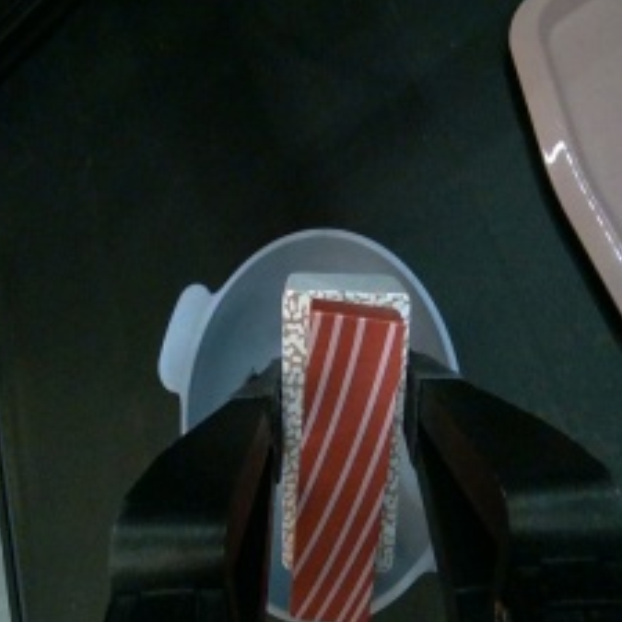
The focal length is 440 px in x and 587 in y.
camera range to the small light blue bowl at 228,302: 24.2 centimetres
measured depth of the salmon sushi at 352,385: 11.4 centimetres
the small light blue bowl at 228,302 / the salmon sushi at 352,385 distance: 14.1 centimetres
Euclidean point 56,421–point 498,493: 32.8 centimetres
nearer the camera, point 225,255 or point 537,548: Point 537,548
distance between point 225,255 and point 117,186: 11.2 centimetres
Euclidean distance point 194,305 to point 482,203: 17.1 centimetres
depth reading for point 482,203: 24.1 centimetres
